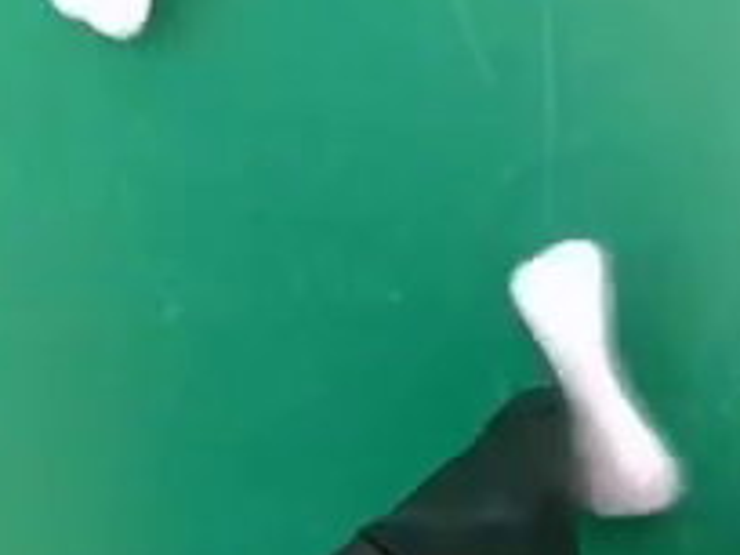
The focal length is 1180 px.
[INFO] farther-by the surface at (683, 411) vs the surface at (484, 535) (cm): 3.3
